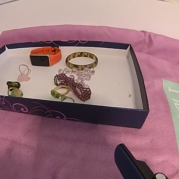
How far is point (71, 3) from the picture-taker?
33.7cm

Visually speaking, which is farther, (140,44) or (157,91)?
(140,44)

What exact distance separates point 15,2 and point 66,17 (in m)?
0.162

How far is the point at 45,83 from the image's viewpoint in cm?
23.3

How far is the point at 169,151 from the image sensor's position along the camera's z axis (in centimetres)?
14.5

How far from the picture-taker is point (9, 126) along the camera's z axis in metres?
0.164

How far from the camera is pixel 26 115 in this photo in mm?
181

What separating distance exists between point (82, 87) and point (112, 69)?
3.40 inches

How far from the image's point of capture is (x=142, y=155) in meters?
0.142

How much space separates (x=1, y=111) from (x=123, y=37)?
316 mm

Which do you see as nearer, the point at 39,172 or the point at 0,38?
the point at 39,172

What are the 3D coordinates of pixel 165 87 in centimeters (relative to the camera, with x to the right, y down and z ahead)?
(13.4, -0.7, 23.5)

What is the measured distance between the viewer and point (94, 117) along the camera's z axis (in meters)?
0.167

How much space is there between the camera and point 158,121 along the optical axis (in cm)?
17.9

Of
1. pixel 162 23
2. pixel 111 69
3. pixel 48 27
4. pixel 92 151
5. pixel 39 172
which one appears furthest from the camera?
pixel 48 27

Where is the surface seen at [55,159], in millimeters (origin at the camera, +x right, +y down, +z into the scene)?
(-33, 71, 136)

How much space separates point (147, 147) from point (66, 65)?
7.76 inches

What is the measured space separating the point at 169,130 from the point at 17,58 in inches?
12.96

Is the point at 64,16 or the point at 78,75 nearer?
the point at 78,75

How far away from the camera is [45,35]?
374mm

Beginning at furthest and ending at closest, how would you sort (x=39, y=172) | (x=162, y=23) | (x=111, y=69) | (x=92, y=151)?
(x=162, y=23), (x=111, y=69), (x=92, y=151), (x=39, y=172)

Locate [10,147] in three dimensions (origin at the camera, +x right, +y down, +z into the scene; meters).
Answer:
(-0.089, 0.067, 0.141)

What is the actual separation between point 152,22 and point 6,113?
384 millimetres
